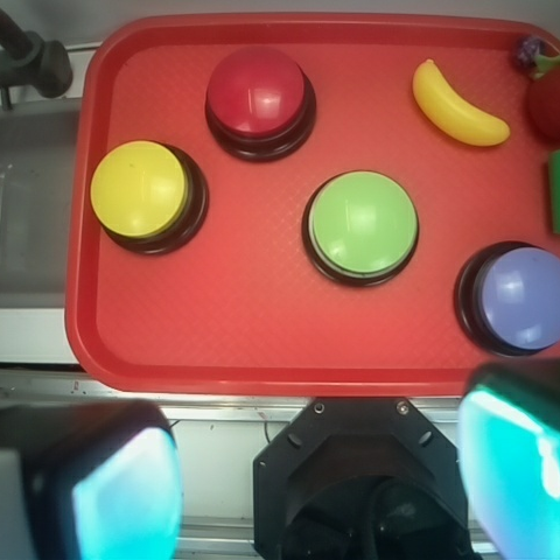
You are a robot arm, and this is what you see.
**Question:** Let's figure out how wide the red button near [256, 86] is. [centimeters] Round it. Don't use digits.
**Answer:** Seven centimetres

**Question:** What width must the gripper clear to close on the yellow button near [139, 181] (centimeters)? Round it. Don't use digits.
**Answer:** Seven centimetres

